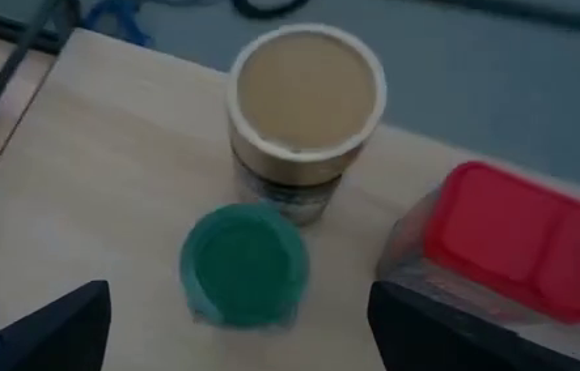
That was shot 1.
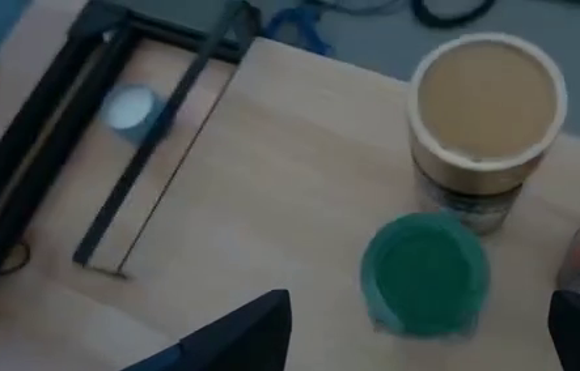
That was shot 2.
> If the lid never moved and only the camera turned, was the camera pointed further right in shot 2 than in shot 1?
No.
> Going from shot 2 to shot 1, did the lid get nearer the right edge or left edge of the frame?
Left edge.
